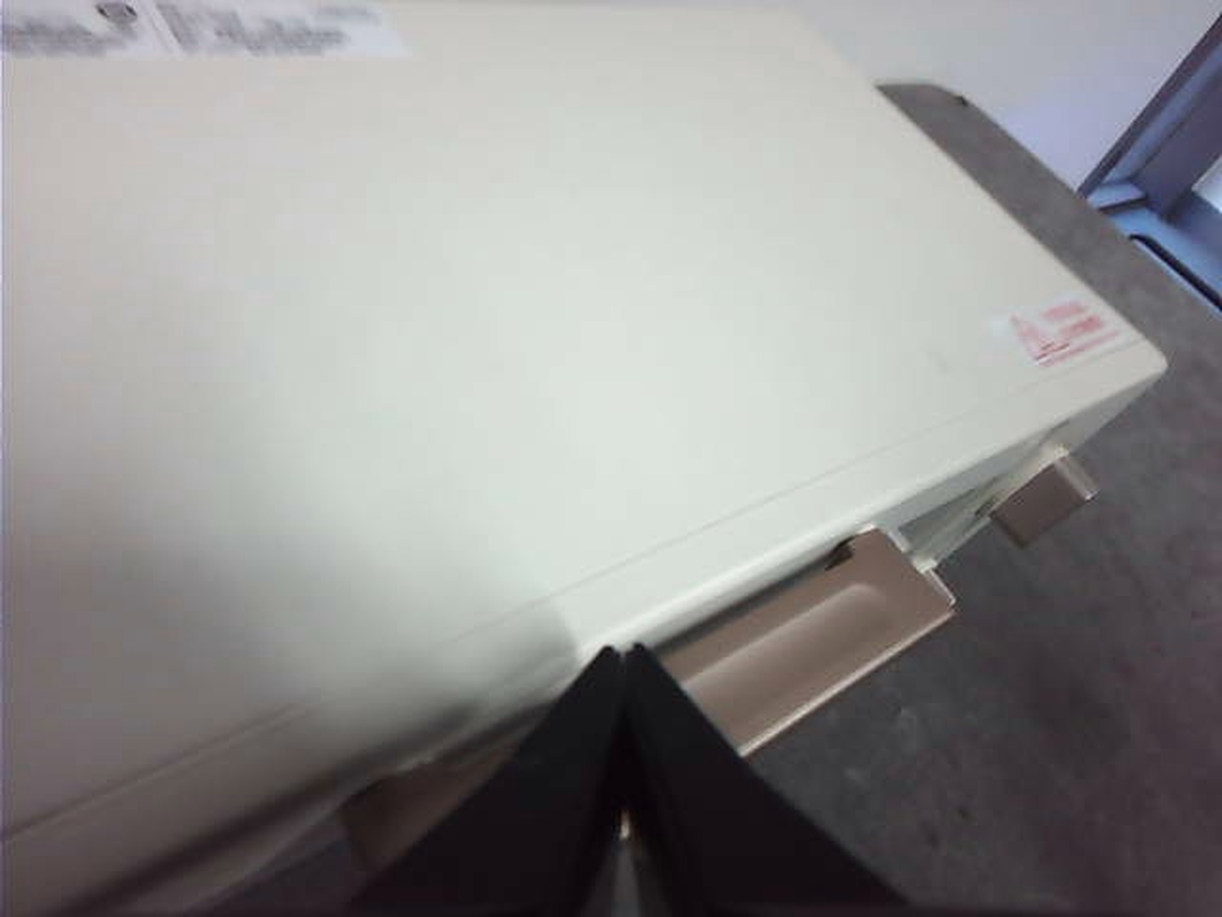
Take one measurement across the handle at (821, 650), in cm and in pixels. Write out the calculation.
Physical size ≈ 2.4 cm
Edge pixels: (780, 589), (845, 686)
Apparent size = √((845 − 780)² + (686 − 589)²) = 117 px
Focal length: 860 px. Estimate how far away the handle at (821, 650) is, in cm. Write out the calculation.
Depth = focal length × physical size / apparent size = 860 × 2.4 / 117 = 17.6 cm
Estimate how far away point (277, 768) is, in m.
0.129
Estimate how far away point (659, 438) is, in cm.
19.2
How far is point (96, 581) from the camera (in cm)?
13.8
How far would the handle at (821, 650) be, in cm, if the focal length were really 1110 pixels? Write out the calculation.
Depth = focal length × physical size / apparent size = 1110 × 2.4 / 117 = 22.8 cm
